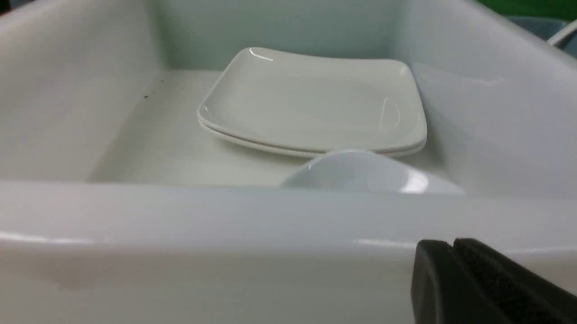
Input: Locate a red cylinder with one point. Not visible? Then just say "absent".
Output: absent
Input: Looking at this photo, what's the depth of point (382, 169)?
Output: 32.9 centimetres or so.
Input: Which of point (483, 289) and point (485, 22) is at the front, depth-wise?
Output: Point (483, 289), by the look of it.
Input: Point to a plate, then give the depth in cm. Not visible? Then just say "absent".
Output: (315, 107), 46.8 centimetres
